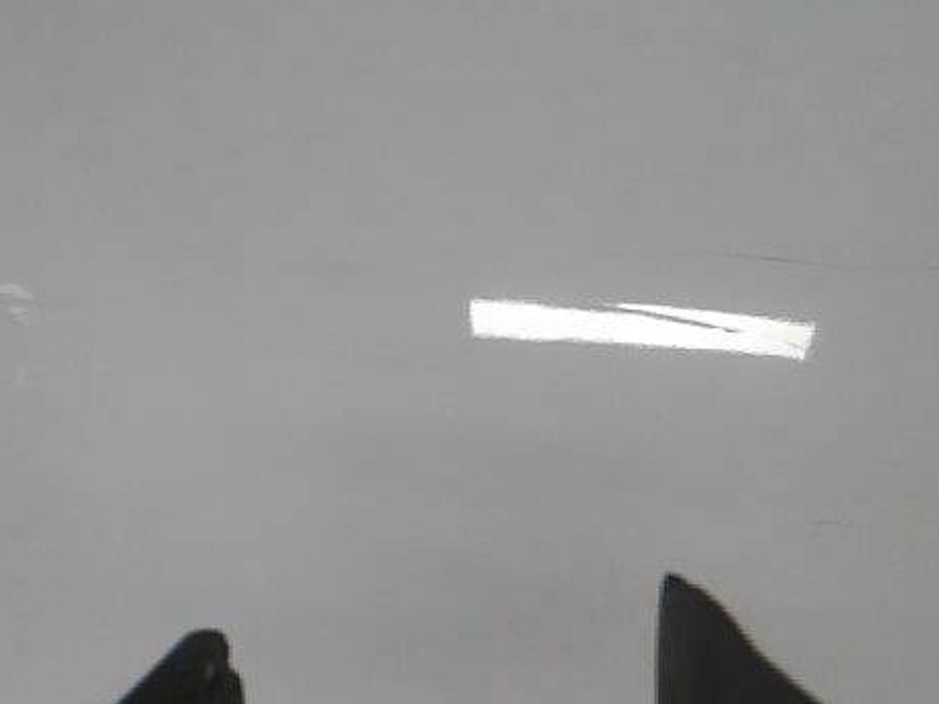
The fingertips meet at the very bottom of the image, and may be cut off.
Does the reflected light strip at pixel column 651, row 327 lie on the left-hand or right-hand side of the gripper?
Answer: right
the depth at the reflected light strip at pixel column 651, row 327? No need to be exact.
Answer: 39 cm
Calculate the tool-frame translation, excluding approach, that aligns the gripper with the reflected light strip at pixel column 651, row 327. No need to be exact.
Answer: right by 8 cm, then down by 3 cm
